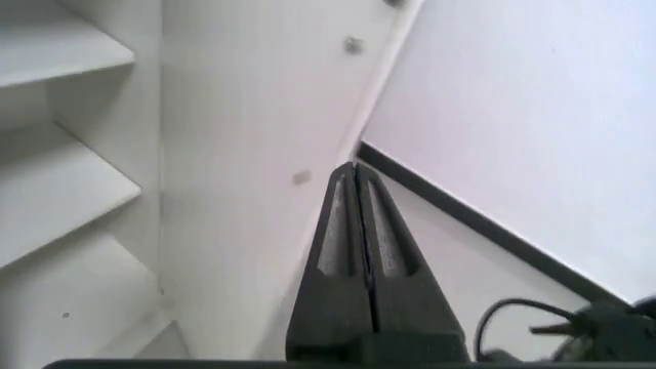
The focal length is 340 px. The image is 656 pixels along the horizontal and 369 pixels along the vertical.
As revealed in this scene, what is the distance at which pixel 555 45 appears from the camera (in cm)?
65.3

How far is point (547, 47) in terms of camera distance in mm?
657
